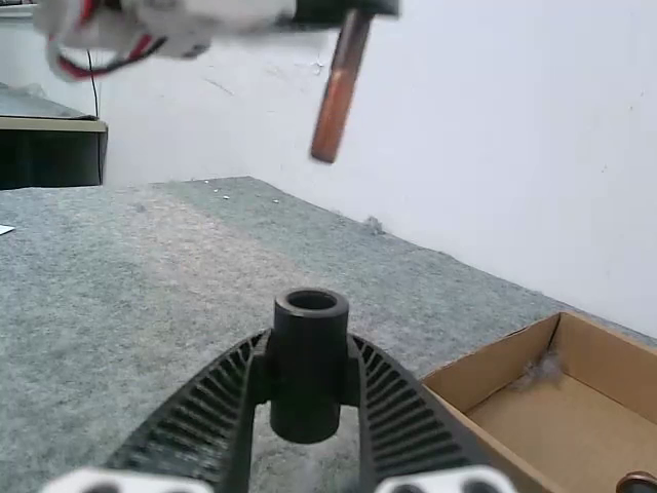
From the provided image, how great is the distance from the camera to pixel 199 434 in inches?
3.31

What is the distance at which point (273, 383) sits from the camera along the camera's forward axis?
0.12m

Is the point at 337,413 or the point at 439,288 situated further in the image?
the point at 439,288

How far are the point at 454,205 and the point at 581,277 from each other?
14.3cm

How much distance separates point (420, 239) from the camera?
0.54 meters

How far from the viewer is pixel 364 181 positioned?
0.58 m

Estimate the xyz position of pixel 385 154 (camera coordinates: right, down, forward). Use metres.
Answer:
(0.056, -0.111, 0.554)

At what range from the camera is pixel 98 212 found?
50.2 cm

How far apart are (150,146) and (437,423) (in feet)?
3.18

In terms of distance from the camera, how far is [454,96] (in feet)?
1.58

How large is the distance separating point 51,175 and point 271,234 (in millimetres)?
798

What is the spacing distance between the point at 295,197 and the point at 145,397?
0.46 m

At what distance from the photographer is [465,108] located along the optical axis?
476 mm

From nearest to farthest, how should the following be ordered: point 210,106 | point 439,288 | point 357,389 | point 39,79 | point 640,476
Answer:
point 357,389
point 640,476
point 439,288
point 210,106
point 39,79

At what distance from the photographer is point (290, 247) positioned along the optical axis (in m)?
0.48

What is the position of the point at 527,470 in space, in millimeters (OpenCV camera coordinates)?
(72, 86, 178)

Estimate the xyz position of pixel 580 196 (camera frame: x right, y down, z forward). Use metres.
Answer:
(0.217, -0.045, 0.417)

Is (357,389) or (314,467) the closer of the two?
(357,389)

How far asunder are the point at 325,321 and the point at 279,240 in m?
0.39

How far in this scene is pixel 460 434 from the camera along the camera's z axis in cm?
8.4

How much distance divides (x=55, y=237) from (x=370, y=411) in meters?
0.42

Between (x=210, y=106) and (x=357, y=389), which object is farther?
(x=210, y=106)

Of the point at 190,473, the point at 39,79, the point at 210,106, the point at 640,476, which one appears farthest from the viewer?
the point at 39,79
